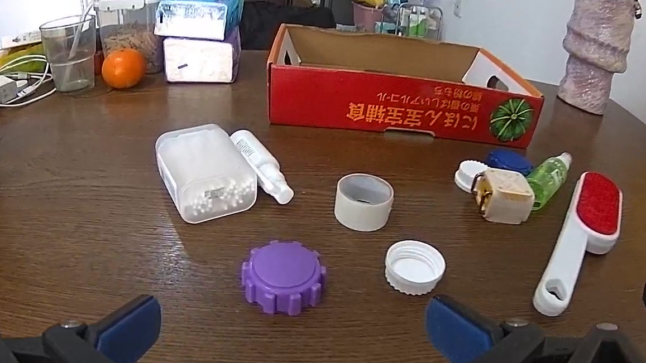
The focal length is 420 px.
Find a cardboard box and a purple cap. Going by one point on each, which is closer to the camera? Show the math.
Cardboard box: pixel (329, 79), depth ≈ 41.9 cm
Purple cap: pixel (282, 275), depth ≈ 24.9 cm
Depths: 24.9 < 41.9
Answer: purple cap
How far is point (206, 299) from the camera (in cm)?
25.0
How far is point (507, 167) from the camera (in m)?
0.382
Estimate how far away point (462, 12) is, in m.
1.730
